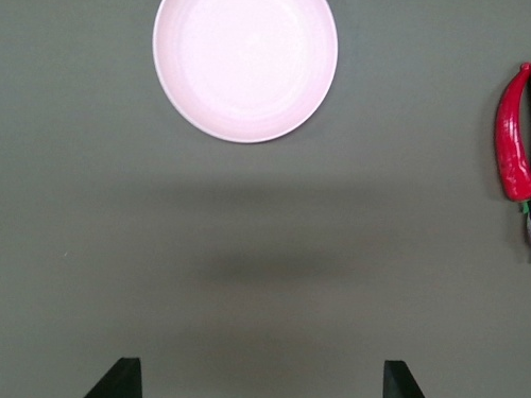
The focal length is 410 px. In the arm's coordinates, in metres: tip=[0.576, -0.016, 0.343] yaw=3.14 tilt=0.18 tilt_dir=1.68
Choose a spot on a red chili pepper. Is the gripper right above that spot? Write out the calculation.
Red chili pepper: at (516, 176)
Where the gripper would land: (275, 189)
Offset right in the picture ≈ 0.286 m
Offset up in the picture ≈ 0.010 m
Picture right, in the arm's axes = (cos(yaw), sin(yaw)) = (cos(3.14), sin(3.14)) = (-1.000, 0.002)
Picture up, in the arm's axes = (-sin(yaw), cos(yaw)) = (-0.002, -1.000)
Move = offset right × picture right + offset up × picture up = 0.286 × (-1.000, 0.002) + 0.010 × (-0.002, -1.000) = (-0.286, -0.009) m
Goal = tip + move = (0.576, -0.016) + (-0.286, -0.009) = (0.290, -0.025) m
Length of the move = √((-0.286)² + (-0.009)²) = 0.286 m
Lined up (within 0.02 m)? 0.286 ≥ 0.02, so no
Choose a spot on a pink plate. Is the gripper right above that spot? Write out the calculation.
Pink plate: at (245, 46)
Where the gripper would land: (275, 189)
Offset right in the picture ≈ -0.027 m
Offset up in the picture ≈ 0.163 m
Picture right, in the arm's axes = (cos(yaw), sin(yaw)) = (cos(3.14), sin(3.14)) = (-1.000, 0.002)
Picture up, in the arm's axes = (-sin(yaw), cos(yaw)) = (-0.002, -1.000)
Move = offset right × picture right + offset up × picture up = -0.027 × (-1.000, 0.002) + 0.163 × (-0.002, -1.000) = (0.027, -0.163) m
Goal = tip + move = (0.576, -0.016) + (0.027, -0.163) = (0.603, -0.179) m
Length of the move = √(0.027² + (-0.163)²) = 0.165 m
Lined up (within 0.02 m)? 0.165 ≥ 0.02, so no
